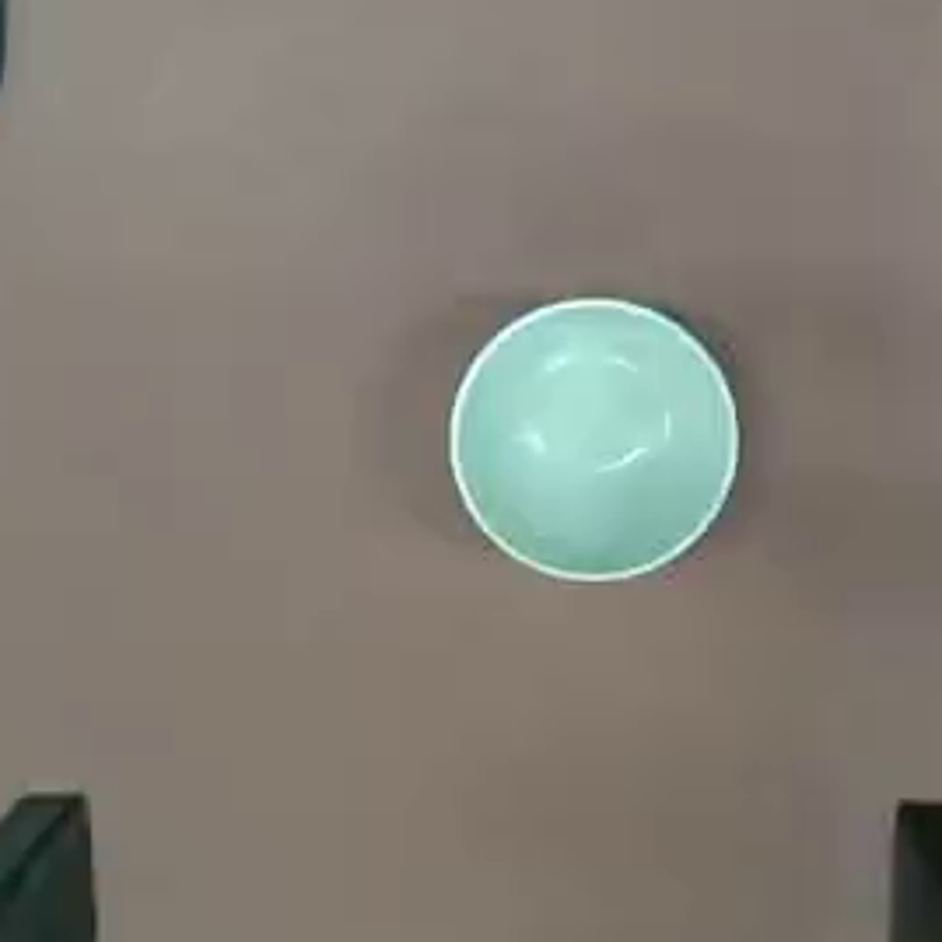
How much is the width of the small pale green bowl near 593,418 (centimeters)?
Close to 12.3 centimeters.

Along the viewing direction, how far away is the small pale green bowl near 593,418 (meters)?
Its depth is about 0.606 meters.

